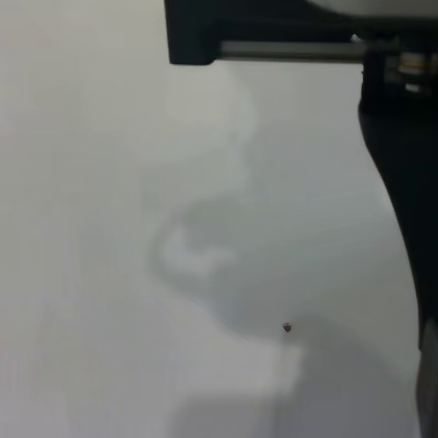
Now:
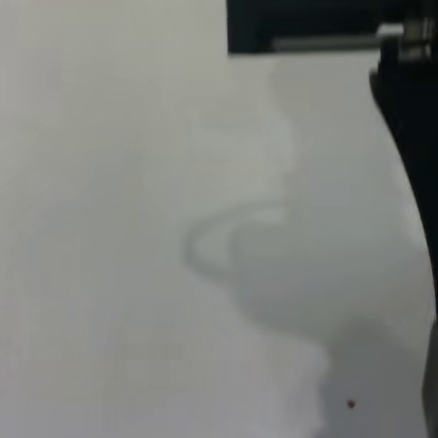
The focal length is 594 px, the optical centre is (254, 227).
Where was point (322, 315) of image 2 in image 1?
[260, 239]
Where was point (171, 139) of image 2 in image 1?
[95, 52]
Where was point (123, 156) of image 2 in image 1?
[41, 71]
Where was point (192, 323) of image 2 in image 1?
[123, 251]
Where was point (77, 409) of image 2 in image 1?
[3, 343]
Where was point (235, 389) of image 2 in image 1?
[170, 317]
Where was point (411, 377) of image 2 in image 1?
[349, 298]
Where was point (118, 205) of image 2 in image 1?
[38, 126]
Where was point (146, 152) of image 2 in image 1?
[68, 67]
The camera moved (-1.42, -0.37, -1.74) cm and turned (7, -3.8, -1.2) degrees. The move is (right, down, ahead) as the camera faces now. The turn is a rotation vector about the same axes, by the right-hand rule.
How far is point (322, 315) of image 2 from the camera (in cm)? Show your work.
Same point in image 1: (260, 239)
Lens distortion: small
Without the rotation = (260, 239) rotated by (-7, 3.8, 1.2) degrees = (299, 313)
Parallax in x = 299 - 322 = -23 px
Pixels from centre = 299 - 254 = 45 px
Depth = (focal length * move right - pixels from centre * move ahead) / parallax = (594 * (-1.42) - 45 * (-1.74)) / (-23) = (-843.48 - (-78.3)) / (-23) = -765.18 / (-23) = 33.3 cm
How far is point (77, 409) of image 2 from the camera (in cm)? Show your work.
Same point in image 1: (3, 343)
Lens distortion: small
Without the rotation = (3, 343) rotated by (-7, 3.8, 1.2) degrees = (38, 412)
Parallax in x = 38 - 77 = -39 px
Pixels from centre = 38 - 254 = -216 px
Depth = (focal length * move right - pixels from centre * move ahead) / parallax = (594 * (-1.42) - (-216) * (-1.74)) / (-39) = (-843.48 - 375.84) / (-39) = -1219.32 / (-39) = 31.3 cm
